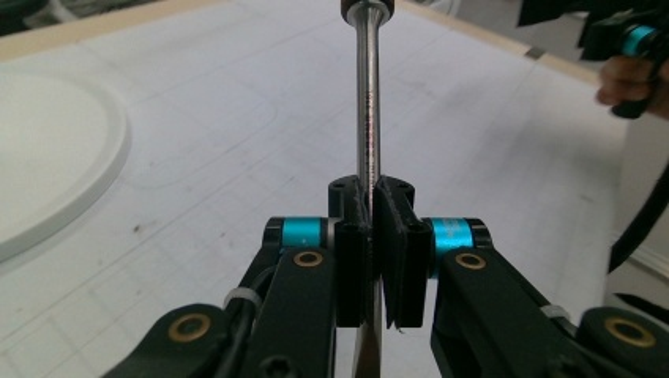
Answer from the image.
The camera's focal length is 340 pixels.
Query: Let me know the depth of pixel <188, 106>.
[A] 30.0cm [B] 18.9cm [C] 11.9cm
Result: [A] 30.0cm
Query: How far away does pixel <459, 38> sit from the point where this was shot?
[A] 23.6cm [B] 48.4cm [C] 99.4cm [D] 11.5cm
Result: [B] 48.4cm
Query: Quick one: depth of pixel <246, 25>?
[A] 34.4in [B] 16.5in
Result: [B] 16.5in
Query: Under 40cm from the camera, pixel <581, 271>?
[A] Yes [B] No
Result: [A] Yes
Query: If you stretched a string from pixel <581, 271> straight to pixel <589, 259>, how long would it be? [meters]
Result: 0.016m
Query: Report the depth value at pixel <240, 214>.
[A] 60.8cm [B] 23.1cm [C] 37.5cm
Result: [B] 23.1cm
